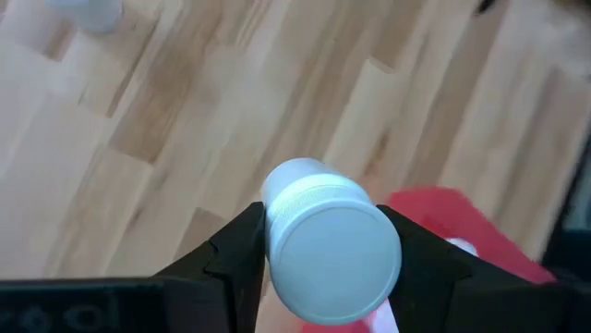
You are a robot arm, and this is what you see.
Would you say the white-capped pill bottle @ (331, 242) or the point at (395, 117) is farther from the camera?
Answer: the point at (395, 117)
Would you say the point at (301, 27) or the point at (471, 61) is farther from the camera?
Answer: the point at (471, 61)
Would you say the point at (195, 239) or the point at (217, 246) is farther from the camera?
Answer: the point at (195, 239)
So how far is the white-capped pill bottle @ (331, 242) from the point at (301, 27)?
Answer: about 24.3 cm
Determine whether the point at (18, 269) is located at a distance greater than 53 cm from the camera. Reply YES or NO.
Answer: NO
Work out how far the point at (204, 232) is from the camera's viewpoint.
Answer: about 25.7 cm
